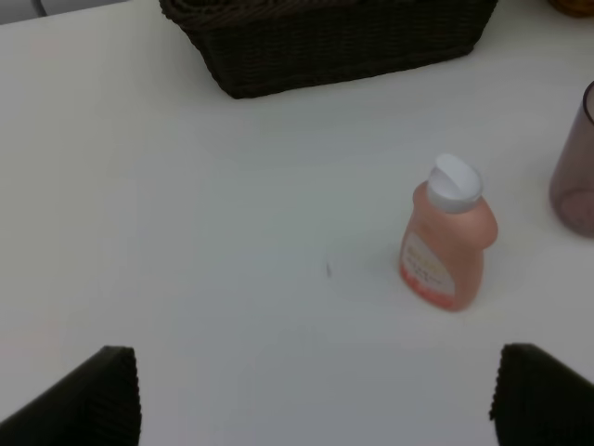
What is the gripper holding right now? Nothing, it is empty.
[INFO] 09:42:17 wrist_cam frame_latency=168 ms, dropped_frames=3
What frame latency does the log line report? 168 ms
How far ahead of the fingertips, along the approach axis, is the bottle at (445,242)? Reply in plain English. 0.184 metres forward.
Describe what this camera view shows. A pale tabletop holds a small pinkish-orange bottle with a white cap, and a dark woven basket sits along the top edge. Part of a purplish cup-like object shows on the right, with a bit of something brown in the top right corner. Two dark gripper fingertips reach in from the lower corners.
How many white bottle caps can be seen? There is one white bottle cap.
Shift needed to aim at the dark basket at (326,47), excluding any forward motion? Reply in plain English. Correction is 0.018 metres right and 0.029 metres up.
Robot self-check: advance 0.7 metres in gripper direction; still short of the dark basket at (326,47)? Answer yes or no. no
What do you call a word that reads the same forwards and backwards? A palindrome
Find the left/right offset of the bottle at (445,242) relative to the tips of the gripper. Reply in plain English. Best guess: 0.077 metres right.
